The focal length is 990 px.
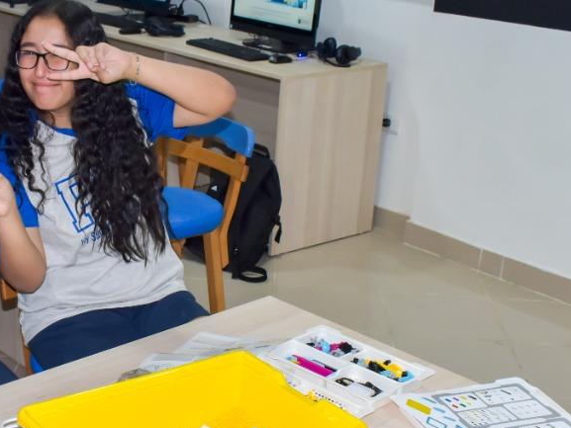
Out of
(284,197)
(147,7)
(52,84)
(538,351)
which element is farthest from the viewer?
(147,7)

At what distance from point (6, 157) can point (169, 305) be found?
0.50 m

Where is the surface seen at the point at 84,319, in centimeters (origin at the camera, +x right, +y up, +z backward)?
(-45, -24, -218)

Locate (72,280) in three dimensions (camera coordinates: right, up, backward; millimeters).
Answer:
(-483, -150, -2213)

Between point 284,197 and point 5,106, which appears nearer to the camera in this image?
point 5,106

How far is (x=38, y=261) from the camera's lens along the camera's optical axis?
6.68 ft

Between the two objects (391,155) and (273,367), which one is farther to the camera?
(391,155)

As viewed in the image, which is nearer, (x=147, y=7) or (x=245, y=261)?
(x=245, y=261)

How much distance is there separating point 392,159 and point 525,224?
736 mm

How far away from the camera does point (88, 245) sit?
2.22 metres

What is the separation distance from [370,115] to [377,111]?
0.04m

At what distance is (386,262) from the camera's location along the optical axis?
4.36 metres

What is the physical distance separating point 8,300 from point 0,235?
3.57 feet

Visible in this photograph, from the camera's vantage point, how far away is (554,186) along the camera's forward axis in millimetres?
4042

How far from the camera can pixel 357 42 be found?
4645 mm

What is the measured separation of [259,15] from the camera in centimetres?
467

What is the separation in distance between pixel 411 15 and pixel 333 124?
0.58 m

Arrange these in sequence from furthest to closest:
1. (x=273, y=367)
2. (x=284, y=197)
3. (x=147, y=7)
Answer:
(x=147, y=7)
(x=284, y=197)
(x=273, y=367)

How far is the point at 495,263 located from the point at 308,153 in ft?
2.96

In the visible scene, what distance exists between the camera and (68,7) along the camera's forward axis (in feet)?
6.95

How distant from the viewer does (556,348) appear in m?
3.65

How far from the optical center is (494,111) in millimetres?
4177

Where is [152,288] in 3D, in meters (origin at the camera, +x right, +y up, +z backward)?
(-0.31, -0.17, -2.29)
